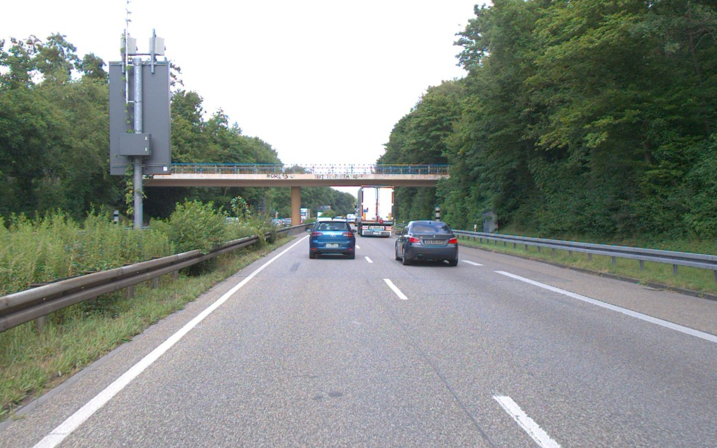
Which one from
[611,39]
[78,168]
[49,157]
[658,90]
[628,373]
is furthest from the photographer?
[78,168]

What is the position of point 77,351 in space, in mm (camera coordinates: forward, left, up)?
(7872, 2964, -1277)

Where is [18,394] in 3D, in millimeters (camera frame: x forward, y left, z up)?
(6145, 2799, -1340)

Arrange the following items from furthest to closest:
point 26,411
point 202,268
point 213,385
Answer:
point 202,268, point 213,385, point 26,411

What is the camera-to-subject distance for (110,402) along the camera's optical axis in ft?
20.1

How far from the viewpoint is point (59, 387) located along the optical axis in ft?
21.9

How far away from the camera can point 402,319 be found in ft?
38.2

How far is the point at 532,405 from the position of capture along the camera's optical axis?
6.39m

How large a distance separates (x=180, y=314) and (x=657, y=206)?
20681 mm

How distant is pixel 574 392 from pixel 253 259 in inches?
813

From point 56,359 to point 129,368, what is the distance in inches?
28.3

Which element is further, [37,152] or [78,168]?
[78,168]

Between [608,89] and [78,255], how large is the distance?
20222mm

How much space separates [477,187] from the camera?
189ft

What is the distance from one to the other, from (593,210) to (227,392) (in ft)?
94.0

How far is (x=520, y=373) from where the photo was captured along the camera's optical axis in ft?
25.4

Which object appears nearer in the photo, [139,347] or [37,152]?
[139,347]

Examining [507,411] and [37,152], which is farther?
[37,152]

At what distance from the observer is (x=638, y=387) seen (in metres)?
7.11

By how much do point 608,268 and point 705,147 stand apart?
6478 millimetres

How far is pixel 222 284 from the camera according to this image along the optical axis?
17276 millimetres

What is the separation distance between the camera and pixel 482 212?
166 feet

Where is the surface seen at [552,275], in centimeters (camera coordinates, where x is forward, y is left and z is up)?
(2150, -547, -138)
